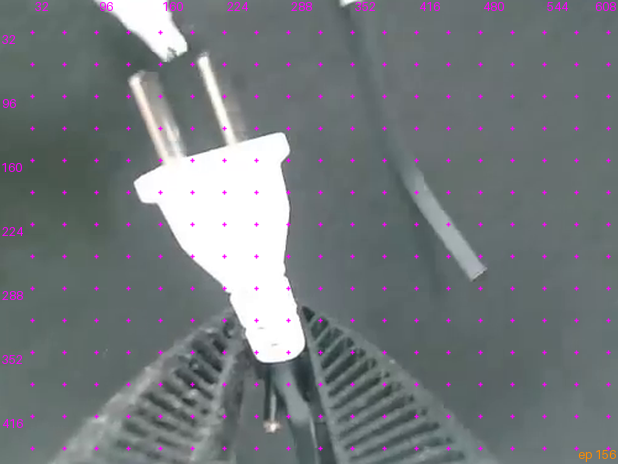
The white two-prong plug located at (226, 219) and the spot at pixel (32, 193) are 14.4 centimetres apart.
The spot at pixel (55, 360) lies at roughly 22.7 centimetres from the camera.
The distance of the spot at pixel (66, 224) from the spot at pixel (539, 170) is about 20.8 centimetres.
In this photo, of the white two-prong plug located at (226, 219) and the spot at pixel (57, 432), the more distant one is the spot at pixel (57, 432).
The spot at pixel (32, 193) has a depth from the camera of 22.2 centimetres.
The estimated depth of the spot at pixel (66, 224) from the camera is 22.5 centimetres.
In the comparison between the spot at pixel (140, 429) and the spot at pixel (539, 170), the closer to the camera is the spot at pixel (140, 429).
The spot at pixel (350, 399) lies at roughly 10.0 centimetres from the camera.
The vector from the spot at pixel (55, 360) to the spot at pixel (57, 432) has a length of 2.9 centimetres.
